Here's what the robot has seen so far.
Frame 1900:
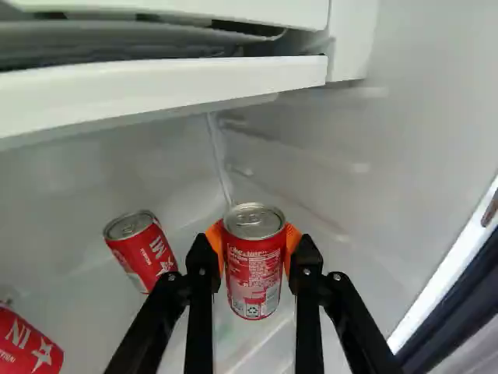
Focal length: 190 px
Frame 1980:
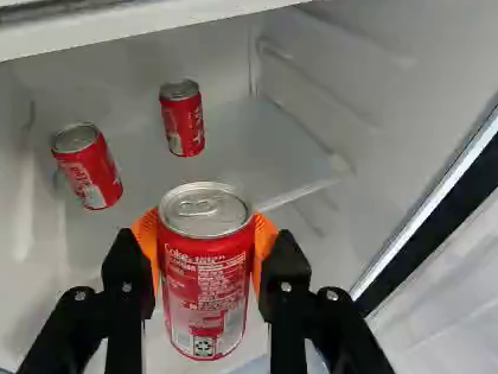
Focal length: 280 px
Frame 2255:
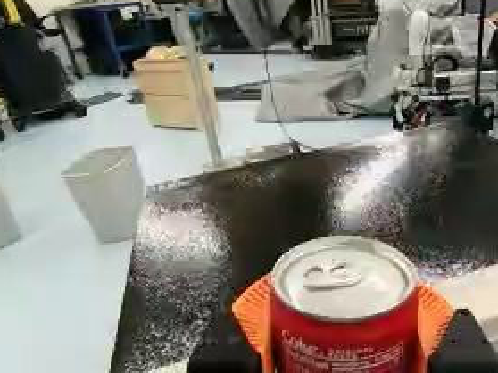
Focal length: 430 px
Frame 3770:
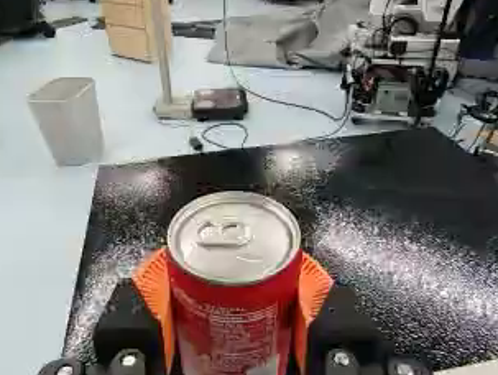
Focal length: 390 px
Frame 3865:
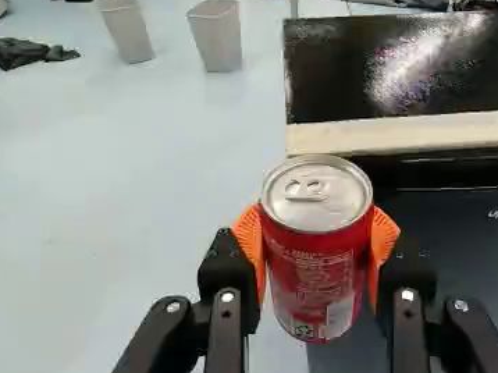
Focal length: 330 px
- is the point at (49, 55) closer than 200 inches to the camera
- Yes.
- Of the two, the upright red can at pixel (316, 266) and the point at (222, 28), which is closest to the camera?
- The upright red can at pixel (316, 266).
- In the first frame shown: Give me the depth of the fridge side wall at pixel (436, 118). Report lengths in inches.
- Around 4.6 inches.
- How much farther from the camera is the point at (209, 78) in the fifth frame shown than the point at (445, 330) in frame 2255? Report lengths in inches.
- 81.8 inches.
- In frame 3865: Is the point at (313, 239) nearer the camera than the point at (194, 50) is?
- Yes.
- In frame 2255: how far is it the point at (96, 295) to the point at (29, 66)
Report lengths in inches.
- Around 133.7 inches.
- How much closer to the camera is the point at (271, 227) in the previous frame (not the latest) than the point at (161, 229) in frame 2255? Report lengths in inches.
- 12.8 inches.
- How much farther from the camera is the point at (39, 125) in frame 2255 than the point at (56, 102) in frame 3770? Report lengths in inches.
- 118.5 inches.
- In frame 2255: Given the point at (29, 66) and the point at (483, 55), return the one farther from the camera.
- The point at (29, 66).
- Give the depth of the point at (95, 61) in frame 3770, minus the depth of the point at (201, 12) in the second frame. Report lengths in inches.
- 133.8 inches.
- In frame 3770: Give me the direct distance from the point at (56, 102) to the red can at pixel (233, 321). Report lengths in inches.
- Around 76.6 inches.
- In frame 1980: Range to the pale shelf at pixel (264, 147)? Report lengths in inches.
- Around 17.7 inches.
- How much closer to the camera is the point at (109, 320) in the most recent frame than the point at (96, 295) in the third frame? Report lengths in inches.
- 28.9 inches.
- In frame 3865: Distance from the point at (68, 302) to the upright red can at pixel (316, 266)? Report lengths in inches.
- Around 48.7 inches.
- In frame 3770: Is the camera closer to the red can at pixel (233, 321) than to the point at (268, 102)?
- Yes.
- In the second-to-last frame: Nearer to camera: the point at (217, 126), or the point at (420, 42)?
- The point at (420, 42).
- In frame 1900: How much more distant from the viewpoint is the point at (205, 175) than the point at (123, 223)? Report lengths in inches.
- Around 6.8 inches.
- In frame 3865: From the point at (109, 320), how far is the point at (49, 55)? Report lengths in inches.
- Around 88.5 inches.
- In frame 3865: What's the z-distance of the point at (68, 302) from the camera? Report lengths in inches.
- Around 47.6 inches.
